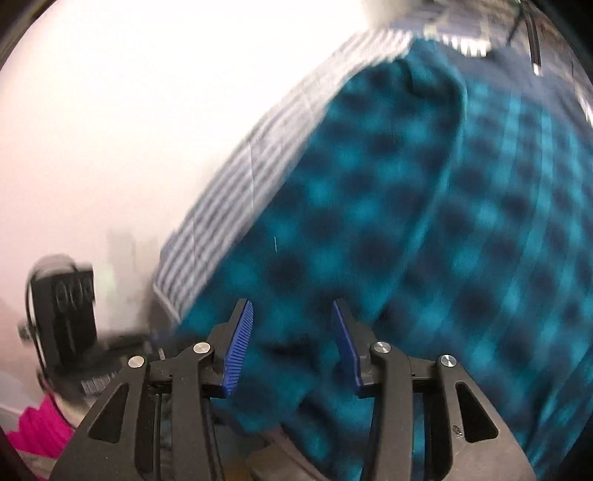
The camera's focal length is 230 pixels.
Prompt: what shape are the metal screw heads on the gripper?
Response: they're round.

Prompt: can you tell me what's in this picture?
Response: a robot gripper is held open over a teal and dark checked cloth, with a striped cloth beside it and a pale surface to the left.

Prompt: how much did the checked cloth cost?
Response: can't tell from the photo

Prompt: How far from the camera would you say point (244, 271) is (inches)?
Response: ~10.0 in.

